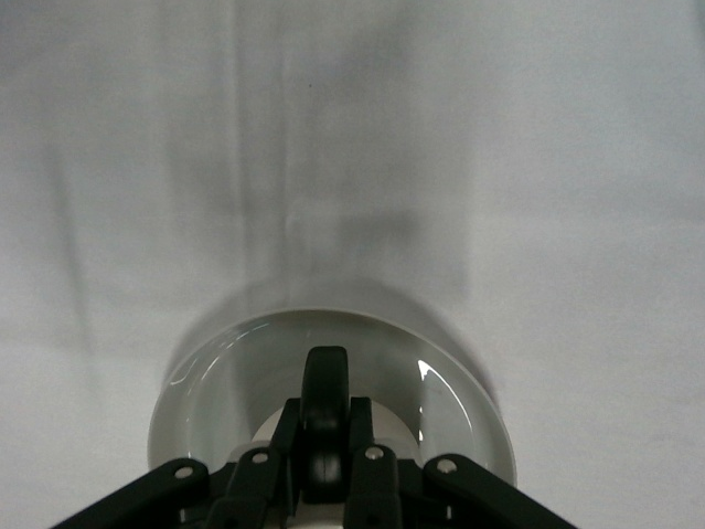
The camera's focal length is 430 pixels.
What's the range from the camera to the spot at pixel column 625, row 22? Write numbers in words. One hundred sixty-nine millimetres.
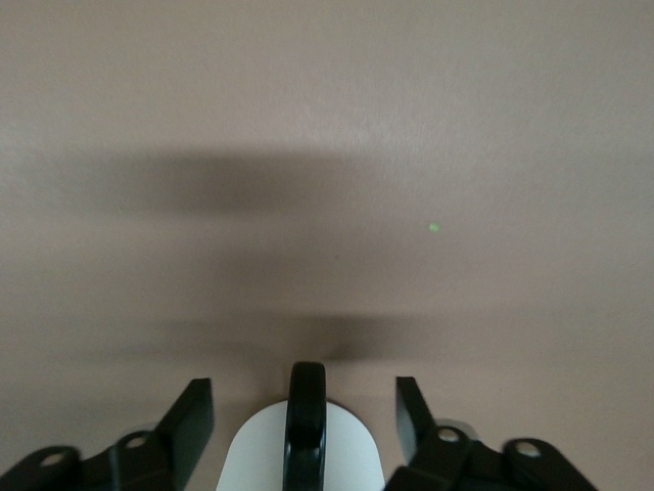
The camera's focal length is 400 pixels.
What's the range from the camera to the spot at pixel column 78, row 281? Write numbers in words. Two hundred eight millimetres.
